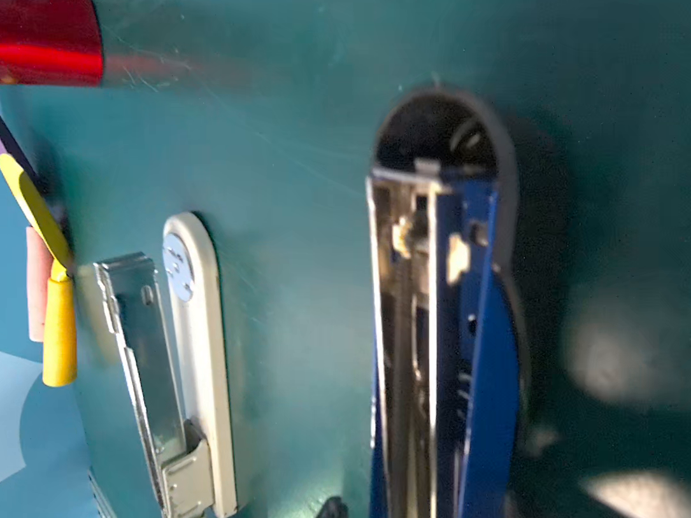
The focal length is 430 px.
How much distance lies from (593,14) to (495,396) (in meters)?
0.061

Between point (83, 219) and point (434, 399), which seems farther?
point (83, 219)

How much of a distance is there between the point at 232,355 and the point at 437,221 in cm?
15.5

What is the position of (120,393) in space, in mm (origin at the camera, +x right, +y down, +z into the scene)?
(-186, 108, 401)

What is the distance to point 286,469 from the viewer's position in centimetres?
18.4

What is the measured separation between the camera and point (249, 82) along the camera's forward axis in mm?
146

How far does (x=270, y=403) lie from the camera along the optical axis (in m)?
0.183

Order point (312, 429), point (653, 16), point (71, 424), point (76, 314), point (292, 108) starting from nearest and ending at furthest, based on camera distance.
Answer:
point (653, 16) → point (292, 108) → point (312, 429) → point (76, 314) → point (71, 424)

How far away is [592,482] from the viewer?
7.8cm

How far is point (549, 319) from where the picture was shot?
7.9 centimetres

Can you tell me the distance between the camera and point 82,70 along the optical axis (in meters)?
0.244

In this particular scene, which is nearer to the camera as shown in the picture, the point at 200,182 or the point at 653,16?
the point at 653,16

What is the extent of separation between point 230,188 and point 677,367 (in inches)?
5.92

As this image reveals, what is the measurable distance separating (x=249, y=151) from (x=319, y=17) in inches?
2.07

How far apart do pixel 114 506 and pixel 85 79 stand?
0.504 meters

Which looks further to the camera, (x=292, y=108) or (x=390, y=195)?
(x=292, y=108)

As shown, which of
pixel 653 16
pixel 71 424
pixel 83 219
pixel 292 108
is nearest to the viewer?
pixel 653 16

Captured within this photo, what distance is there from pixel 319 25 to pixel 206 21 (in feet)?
0.204

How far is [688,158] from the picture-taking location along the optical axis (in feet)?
0.185

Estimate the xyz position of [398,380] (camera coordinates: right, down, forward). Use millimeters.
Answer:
(11, 22, 83)

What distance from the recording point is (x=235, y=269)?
181 millimetres

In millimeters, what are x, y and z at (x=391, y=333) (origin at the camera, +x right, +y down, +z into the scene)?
(10, 13, 82)

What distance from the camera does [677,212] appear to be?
59 millimetres
